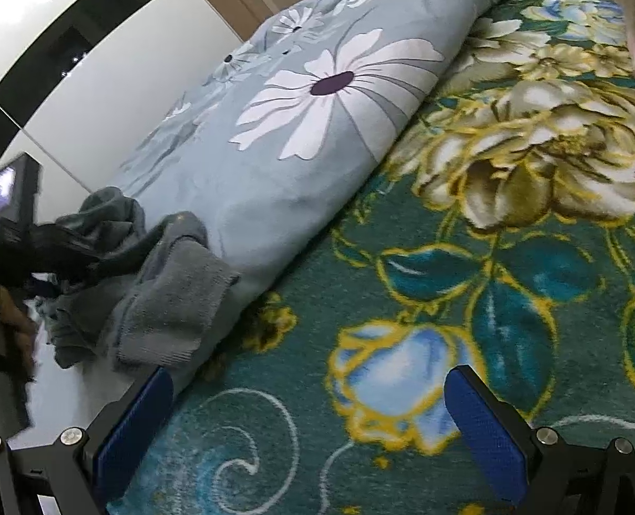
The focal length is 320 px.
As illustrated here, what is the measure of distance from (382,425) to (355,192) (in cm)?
15.6

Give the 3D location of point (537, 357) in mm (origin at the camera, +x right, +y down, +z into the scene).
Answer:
(95, 41, 111)

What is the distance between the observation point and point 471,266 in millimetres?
155

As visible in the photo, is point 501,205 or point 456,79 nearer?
point 501,205

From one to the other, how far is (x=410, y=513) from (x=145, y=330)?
0.587 feet

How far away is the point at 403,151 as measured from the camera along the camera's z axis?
235mm

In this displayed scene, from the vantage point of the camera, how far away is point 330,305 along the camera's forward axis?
0.192 m

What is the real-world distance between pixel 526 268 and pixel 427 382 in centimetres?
7.4

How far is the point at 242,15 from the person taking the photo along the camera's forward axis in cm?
209.4

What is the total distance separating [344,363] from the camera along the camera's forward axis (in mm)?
165

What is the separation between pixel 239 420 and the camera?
17.8cm

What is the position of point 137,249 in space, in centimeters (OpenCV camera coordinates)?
(-13.4, -0.7, 21.7)

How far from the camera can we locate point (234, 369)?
20.3 cm

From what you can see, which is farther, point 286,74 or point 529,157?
point 286,74

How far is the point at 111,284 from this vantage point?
20.4cm

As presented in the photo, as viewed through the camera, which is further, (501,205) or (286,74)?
(286,74)

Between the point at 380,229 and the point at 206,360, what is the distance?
15.5cm

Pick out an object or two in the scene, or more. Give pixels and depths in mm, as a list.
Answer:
- green floral blanket [545, 250]: 134 mm
